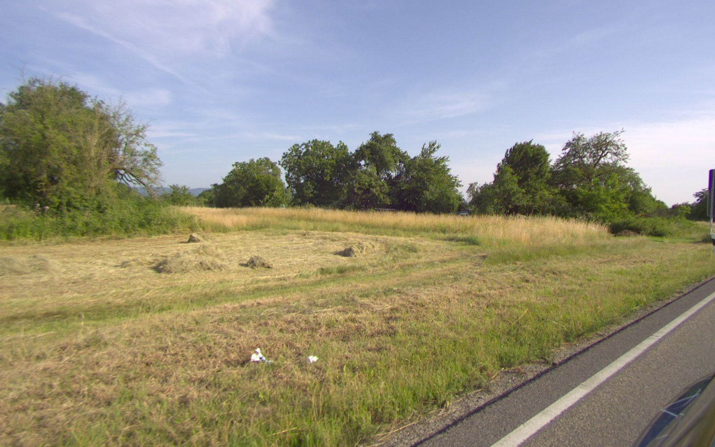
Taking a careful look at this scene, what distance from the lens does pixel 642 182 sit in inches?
2250

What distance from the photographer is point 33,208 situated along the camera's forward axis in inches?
759

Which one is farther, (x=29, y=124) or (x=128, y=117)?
(x=128, y=117)

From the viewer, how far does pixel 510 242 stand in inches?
694

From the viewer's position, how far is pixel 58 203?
1904 centimetres

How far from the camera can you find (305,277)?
10985mm

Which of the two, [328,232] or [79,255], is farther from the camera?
[328,232]

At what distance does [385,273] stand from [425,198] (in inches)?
1232

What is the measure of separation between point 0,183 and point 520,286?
2949cm

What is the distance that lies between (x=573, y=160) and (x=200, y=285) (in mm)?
48768

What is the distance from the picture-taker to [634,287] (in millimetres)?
8475

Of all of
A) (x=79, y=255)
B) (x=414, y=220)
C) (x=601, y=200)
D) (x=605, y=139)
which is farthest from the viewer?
(x=605, y=139)

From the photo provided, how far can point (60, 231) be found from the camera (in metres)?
17.6

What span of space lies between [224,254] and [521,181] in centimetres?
3340

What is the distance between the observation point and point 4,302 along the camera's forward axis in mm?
7338

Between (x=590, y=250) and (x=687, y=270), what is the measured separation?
682cm

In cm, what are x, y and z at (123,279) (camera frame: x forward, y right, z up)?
(981, -580, -133)

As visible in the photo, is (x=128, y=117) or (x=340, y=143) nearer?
(x=128, y=117)

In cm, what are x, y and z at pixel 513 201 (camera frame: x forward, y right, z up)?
(3795, 1490, 206)

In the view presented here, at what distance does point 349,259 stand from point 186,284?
632 centimetres

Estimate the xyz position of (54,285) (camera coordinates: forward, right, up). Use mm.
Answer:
(8939, -6845, -1340)

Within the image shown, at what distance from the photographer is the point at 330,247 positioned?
58.1 feet

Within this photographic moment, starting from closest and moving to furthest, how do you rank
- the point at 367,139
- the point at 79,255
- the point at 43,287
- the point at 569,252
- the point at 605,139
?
the point at 43,287 → the point at 79,255 → the point at 569,252 → the point at 605,139 → the point at 367,139
